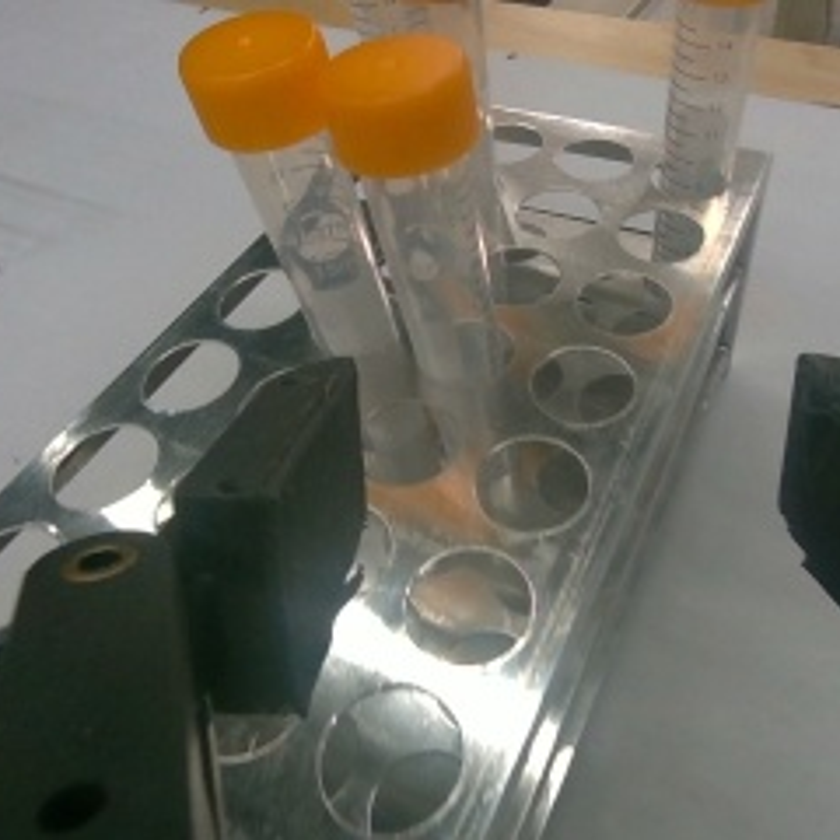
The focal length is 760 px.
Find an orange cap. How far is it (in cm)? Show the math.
Location: (257, 57)
Endpoints: (194, 103), (327, 58)
Apparent span = sqrt((327 - 194)^2 + (103 - 58)^2) = 140 px
Actual span ≈ 1.9 cm
Depth = focal length * actual span / apparent span = 760 * 1.9 / 140 = 10.3 cm
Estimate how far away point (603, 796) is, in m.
0.161
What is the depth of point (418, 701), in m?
0.104
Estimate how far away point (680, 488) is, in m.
0.210
